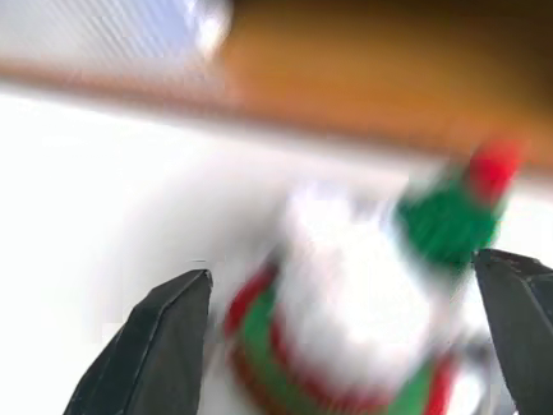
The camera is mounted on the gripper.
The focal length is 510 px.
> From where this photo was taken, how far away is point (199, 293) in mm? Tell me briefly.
Roughly 103 mm from the viewpoint.
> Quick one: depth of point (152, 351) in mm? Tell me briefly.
Somewhere near 76 mm.
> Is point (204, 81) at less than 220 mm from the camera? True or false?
False
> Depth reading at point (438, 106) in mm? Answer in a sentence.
It's about 228 mm away.
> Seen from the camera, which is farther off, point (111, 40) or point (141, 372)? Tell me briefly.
Looks like point (111, 40).
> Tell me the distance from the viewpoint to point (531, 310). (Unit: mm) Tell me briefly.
About 79 mm from the camera.
